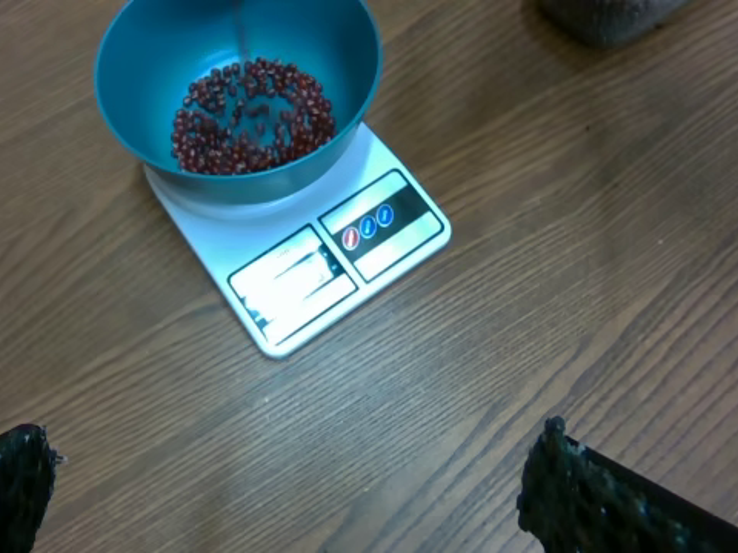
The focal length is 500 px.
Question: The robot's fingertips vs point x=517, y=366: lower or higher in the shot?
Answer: lower

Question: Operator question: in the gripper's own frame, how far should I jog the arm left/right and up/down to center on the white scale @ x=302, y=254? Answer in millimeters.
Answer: right by 5 mm, down by 59 mm

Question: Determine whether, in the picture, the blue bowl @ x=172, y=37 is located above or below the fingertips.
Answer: above

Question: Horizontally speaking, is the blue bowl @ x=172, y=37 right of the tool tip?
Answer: no

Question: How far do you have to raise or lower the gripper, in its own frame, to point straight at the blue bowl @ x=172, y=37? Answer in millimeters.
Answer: up by 70 mm

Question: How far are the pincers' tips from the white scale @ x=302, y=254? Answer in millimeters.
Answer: 240 mm

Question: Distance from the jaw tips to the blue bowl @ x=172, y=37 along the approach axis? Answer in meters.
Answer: 0.303 m

